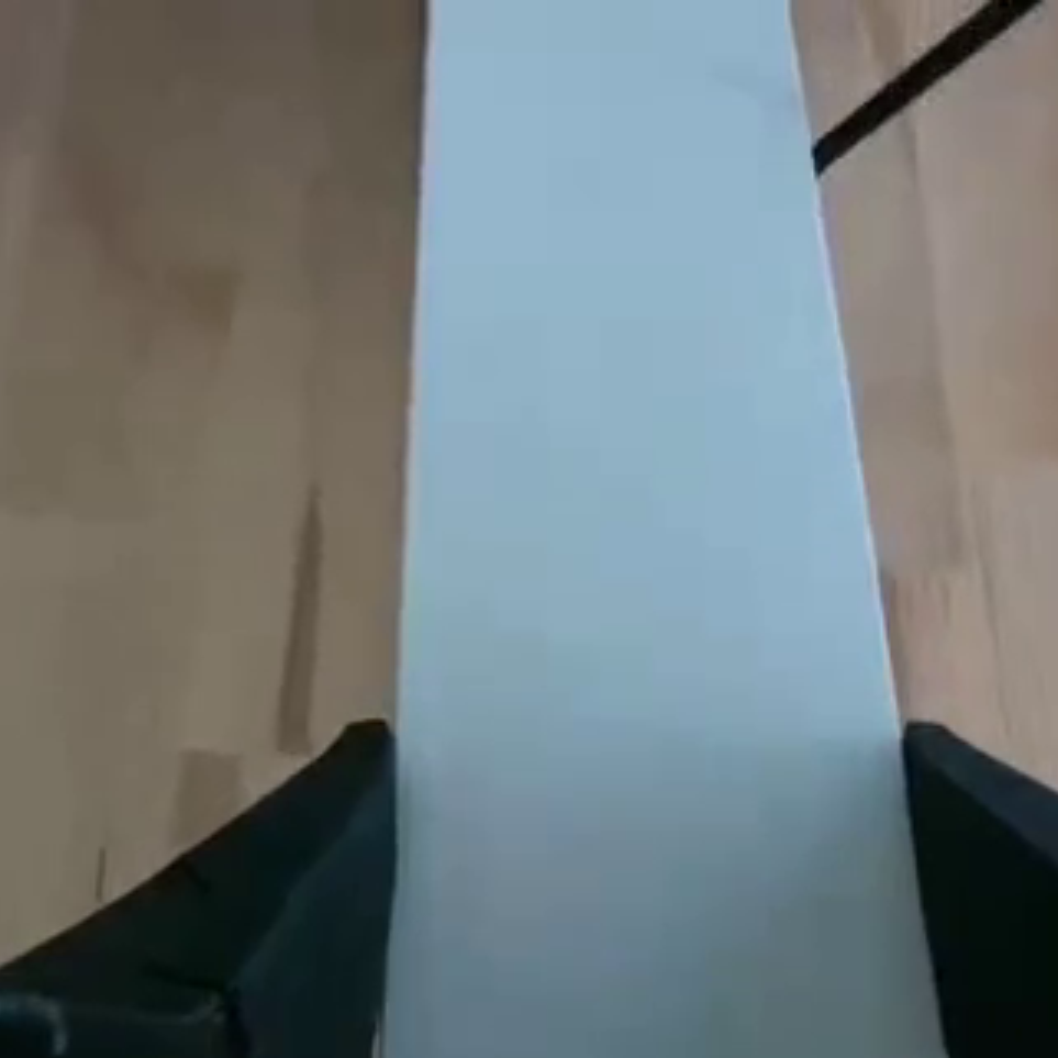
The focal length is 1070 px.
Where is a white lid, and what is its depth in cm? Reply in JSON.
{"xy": [631, 496], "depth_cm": 11.7}
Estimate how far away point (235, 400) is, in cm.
19.3
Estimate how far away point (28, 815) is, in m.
0.168
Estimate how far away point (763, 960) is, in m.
0.098
